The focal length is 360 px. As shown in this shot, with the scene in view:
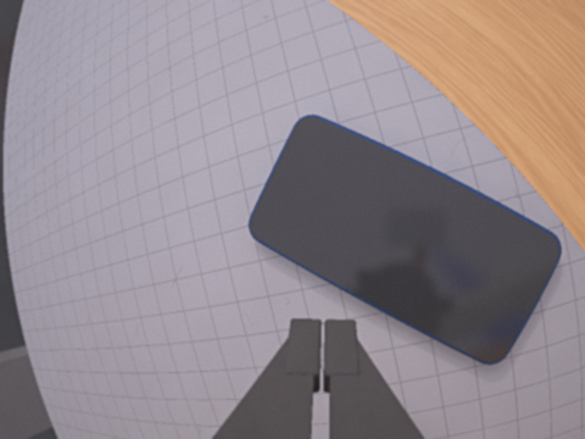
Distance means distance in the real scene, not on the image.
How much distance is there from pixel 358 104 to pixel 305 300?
111 mm

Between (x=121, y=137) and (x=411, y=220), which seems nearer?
(x=411, y=220)

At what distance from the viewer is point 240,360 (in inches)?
8.04

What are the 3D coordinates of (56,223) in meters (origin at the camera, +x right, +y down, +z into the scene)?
(-0.209, 0.004, 0.268)

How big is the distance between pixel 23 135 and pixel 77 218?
5.77 inches

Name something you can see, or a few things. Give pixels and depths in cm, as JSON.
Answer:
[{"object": "phone", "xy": [405, 238], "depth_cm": 16.6}]

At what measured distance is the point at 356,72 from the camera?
0.184m

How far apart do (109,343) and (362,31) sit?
28.2cm

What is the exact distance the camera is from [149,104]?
0.764 ft

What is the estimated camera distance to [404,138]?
0.175m

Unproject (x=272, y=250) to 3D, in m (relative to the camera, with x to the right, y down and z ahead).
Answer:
(-0.011, 0.017, 0.191)

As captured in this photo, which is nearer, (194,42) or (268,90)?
(268,90)

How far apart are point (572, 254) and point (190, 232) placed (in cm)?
22.0

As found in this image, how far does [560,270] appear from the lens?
5.72 inches

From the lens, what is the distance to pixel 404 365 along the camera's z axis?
0.172 m

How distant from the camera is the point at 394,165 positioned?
0.168 m

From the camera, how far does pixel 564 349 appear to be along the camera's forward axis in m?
0.142
